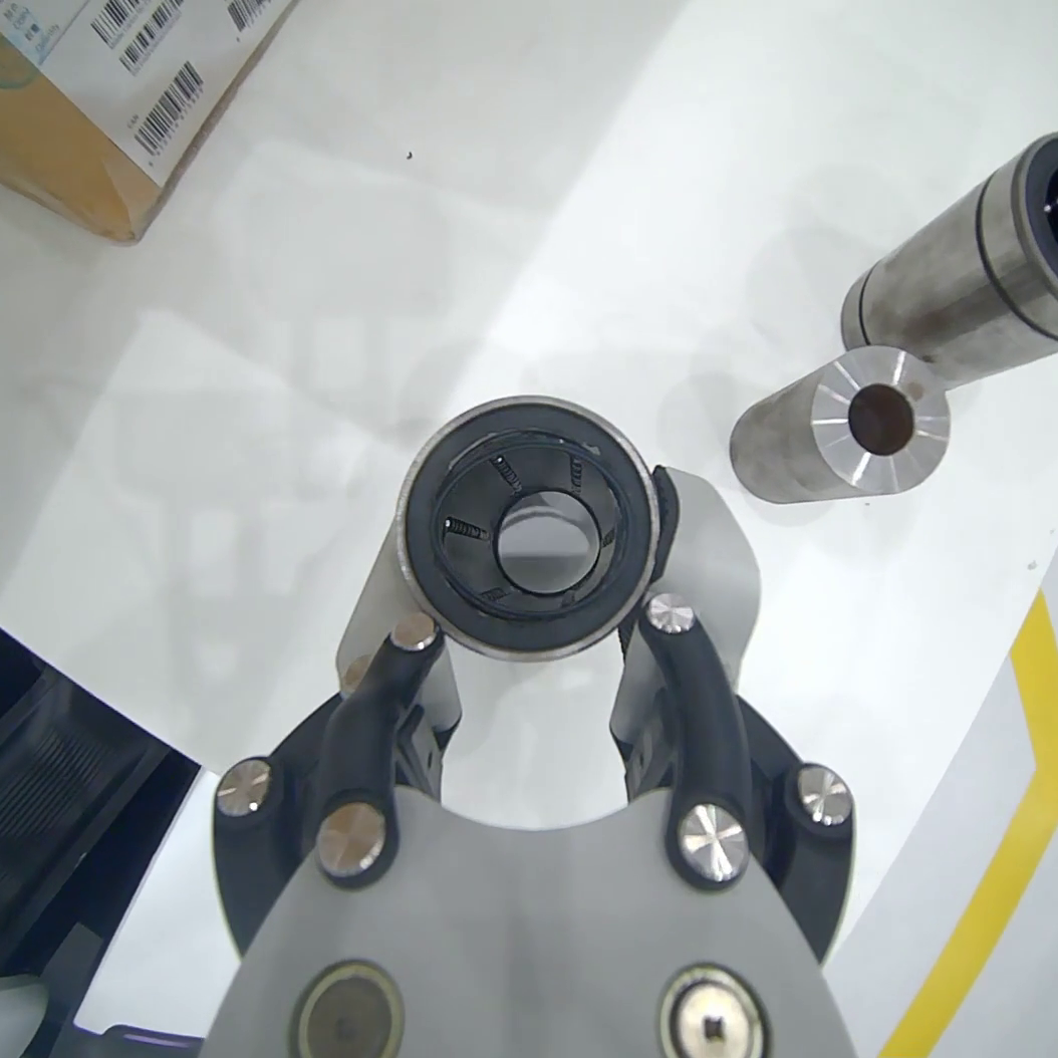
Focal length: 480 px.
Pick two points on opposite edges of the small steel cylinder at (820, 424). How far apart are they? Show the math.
Physical size ~ 6.0 cm
Opposite edges: (732, 432), (950, 414)
Size in the image = sqrt((950 - 732)**2 + (432 - 414)**2) = 219 px
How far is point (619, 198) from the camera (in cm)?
16.9
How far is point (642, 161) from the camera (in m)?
0.170
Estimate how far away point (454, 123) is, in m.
0.170
